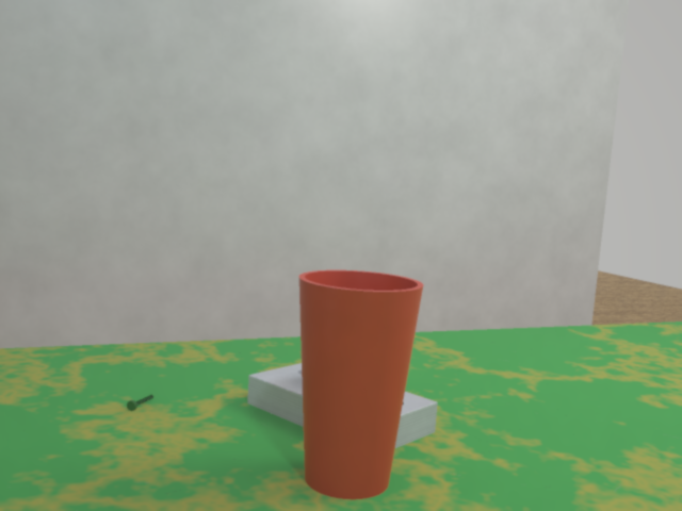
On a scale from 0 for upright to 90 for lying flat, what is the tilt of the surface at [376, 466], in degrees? 5
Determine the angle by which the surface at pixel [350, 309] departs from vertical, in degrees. 5
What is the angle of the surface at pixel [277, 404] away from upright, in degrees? 0
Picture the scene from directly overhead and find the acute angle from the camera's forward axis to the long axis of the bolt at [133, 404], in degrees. 21
